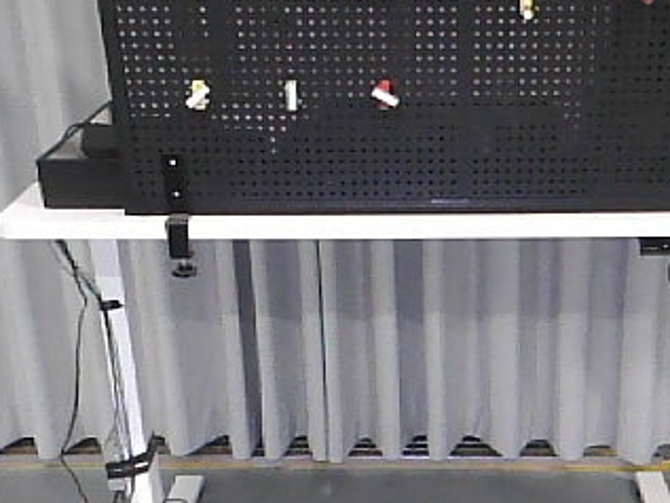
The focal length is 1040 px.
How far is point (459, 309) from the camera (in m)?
2.334
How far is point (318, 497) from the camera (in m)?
2.322
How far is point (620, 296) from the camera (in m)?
2.283
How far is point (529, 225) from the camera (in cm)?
149.4
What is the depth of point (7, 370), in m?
2.482
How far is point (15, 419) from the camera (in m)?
2.542
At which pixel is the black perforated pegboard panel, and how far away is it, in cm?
(311, 43), 138.5 cm
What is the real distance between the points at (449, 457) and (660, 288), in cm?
62.2
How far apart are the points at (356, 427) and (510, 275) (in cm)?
54.7
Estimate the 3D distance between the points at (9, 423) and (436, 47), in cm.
162.4
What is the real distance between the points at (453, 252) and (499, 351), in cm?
24.8
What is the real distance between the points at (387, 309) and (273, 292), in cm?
25.3
